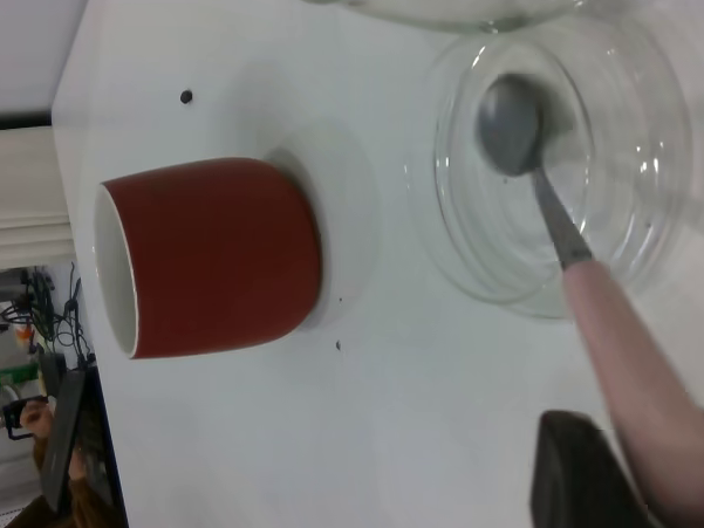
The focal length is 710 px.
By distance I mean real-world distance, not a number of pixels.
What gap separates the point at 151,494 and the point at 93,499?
97.0 centimetres

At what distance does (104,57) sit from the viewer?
0.62 meters

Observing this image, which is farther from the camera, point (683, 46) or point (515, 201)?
point (515, 201)

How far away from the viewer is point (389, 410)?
1.003ft

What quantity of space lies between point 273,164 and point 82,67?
0.43 meters

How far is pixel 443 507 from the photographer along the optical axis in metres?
0.28

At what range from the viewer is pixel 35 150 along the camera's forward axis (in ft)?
2.96

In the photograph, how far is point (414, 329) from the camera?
0.28m

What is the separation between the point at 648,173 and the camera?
0.18 metres

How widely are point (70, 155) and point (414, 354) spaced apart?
26.27 inches

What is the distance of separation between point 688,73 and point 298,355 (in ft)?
0.82

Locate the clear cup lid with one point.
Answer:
(641,203)

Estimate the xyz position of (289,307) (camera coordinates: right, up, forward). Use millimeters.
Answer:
(-29, -20, 326)

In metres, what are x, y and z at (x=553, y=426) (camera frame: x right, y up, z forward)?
(0.033, -0.026, 0.116)

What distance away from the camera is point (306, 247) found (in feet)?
1.06

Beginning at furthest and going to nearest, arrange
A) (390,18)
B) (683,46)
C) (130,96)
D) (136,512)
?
(136,512)
(130,96)
(390,18)
(683,46)

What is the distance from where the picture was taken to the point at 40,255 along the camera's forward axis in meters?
0.91

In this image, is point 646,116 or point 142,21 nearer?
point 646,116
